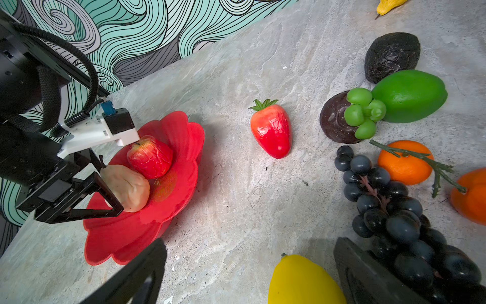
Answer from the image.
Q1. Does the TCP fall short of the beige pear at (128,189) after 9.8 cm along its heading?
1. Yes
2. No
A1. 1.

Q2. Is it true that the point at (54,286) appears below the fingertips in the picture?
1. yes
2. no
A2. 1.

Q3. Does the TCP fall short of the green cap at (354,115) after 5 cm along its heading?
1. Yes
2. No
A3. 1.

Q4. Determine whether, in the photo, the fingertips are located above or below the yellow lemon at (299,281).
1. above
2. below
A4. 1.

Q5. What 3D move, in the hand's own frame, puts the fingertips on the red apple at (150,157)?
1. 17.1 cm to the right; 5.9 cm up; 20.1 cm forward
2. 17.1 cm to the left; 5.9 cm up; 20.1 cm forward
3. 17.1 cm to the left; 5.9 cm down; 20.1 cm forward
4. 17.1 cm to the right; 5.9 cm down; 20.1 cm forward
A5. 3.

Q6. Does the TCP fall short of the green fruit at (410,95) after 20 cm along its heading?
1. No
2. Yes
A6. 1.

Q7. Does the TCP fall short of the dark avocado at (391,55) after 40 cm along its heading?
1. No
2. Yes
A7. 1.

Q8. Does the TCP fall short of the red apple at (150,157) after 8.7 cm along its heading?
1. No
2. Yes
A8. 2.

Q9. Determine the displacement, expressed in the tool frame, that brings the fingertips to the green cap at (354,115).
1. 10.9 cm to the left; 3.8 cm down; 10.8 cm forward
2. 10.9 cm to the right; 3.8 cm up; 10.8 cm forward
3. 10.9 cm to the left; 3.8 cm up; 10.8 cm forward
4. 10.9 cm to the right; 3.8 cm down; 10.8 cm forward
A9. 2.

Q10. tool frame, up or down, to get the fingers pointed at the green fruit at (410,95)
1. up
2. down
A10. 1.

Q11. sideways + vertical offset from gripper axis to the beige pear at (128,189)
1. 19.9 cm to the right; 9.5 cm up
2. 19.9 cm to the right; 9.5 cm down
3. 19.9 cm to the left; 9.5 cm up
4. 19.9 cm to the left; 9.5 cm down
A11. 4.

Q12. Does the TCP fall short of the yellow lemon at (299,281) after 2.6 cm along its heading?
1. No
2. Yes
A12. 1.

